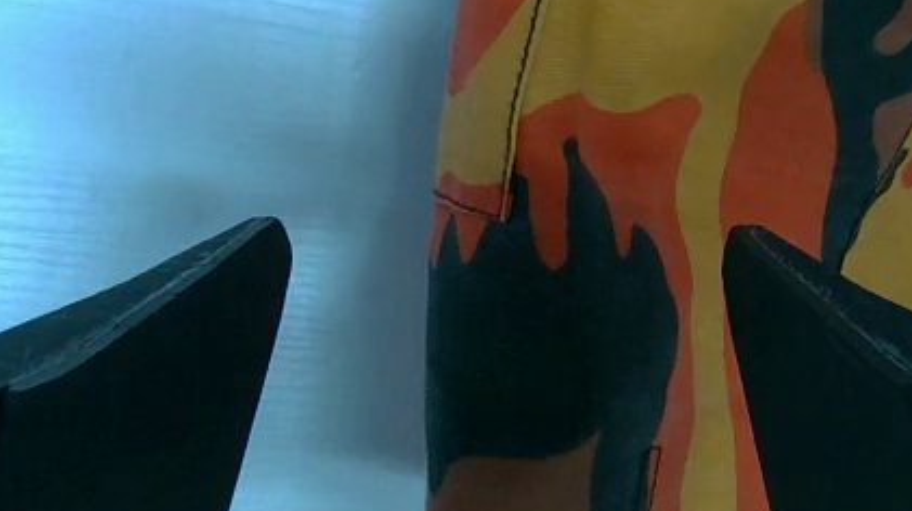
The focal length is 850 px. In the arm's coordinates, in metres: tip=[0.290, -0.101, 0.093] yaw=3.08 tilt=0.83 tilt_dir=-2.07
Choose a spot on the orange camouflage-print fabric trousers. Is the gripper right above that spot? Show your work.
Orange camouflage-print fabric trousers: at (722, 31)
Going straight down, the gripper lands at: (488, 226)
Error right in the image ≈ 0.058 m
Error up in the image ≈ 0.036 m
Image right, in the arm's axes = (cos(yaw), sin(yaw)) = (cos(3.08), sin(3.08)) = (-0.998, 0.062)
Image up, in the arm's axes = (-sin(yaw), cos(yaw)) = (-0.062, -0.998)
Move = error right × image right + error up × image up = 0.058 × (-0.998, 0.062) + 0.036 × (-0.062, -0.998) = (-0.060, -0.032) m
Goal = tip + move = (0.290, -0.101) + (-0.060, -0.032) = (0.230, -0.133) m
Distance to move = √((-0.060)² + (-0.032)²) = 0.068 m
Lined up (within 0.02 m)? 0.068 ≥ 0.02, so no
